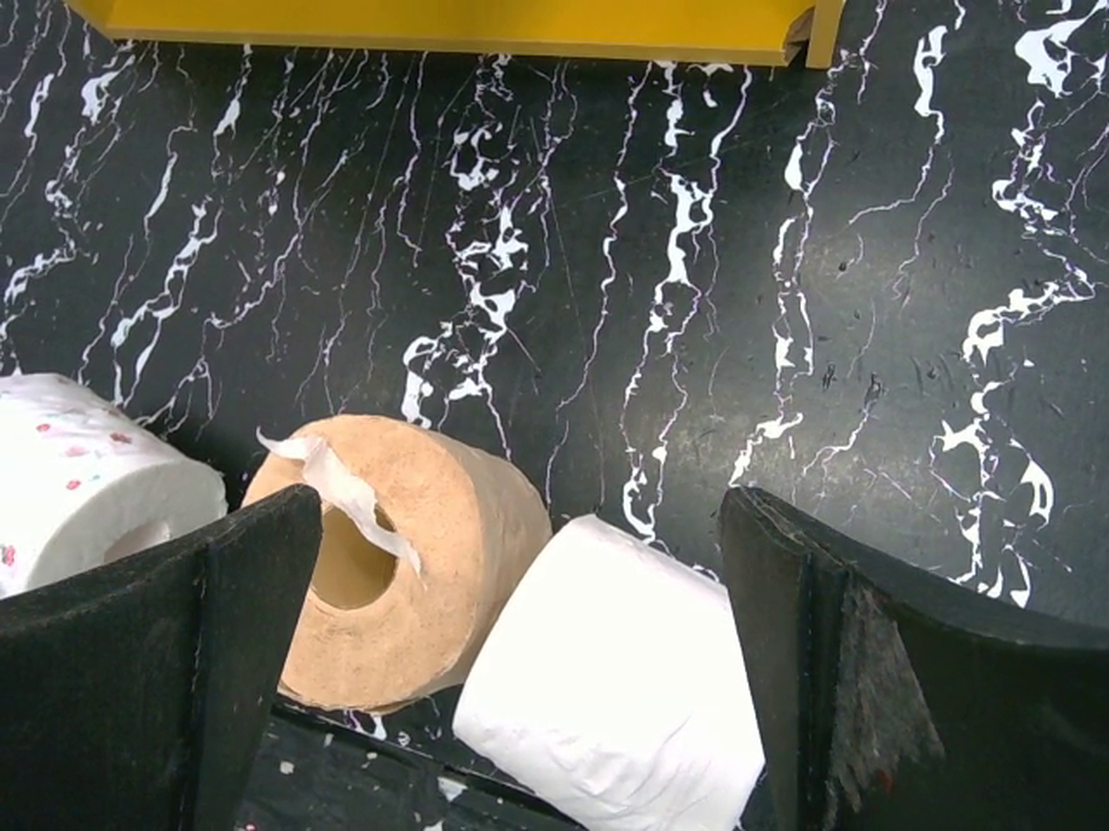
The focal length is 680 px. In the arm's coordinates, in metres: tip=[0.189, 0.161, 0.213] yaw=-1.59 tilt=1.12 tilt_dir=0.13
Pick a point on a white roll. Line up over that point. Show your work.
White roll: at (607, 693)
Spot straight below the gripper: (625, 534)
Error right in the image ≈ -0.001 m
Error up in the image ≈ -0.055 m
Image right, in the arm's axes = (cos(yaw), sin(yaw)) = (cos(-1.59), sin(-1.59)) = (-0.019, -1.000)
Image up, in the arm's axes = (-sin(yaw), cos(yaw)) = (1.000, -0.019)
Move = error right * image right + error up * image up = -0.001 * (-0.019, -1.000) + (-0.055) * (1.000, -0.019) = (-0.055, 0.002) m
Target = tip + move = (0.189, 0.161) + (-0.055, 0.002) = (0.134, 0.163) m
Distance to move = sqrt((-0.055)^2 + 0.002^2) = 0.055 m
Already lined up (within 0.02 m)? 0.055 >= 0.02, so no
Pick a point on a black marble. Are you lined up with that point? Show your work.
Black marble: at (661, 284)
Spot straight below the gripper: (625, 534)
Error right in the image ≈ 0.013 m
Error up in the image ≈ 0.133 m
Image right, in the arm's axes = (cos(yaw), sin(yaw)) = (cos(-1.59), sin(-1.59)) = (-0.019, -1.000)
Image up, in the arm's axes = (-sin(yaw), cos(yaw)) = (1.000, -0.019)
Move = error right * image right + error up * image up = 0.013 * (-0.019, -1.000) + 0.133 * (1.000, -0.019) = (0.133, -0.016) m
Target = tip + move = (0.189, 0.161) + (0.133, -0.016) = (0.322, 0.145) m
Distance to move = sqrt(0.133^2 + (-0.016)^2) = 0.134 m
Lined up (within 0.02 m)? 0.134 >= 0.02, so no
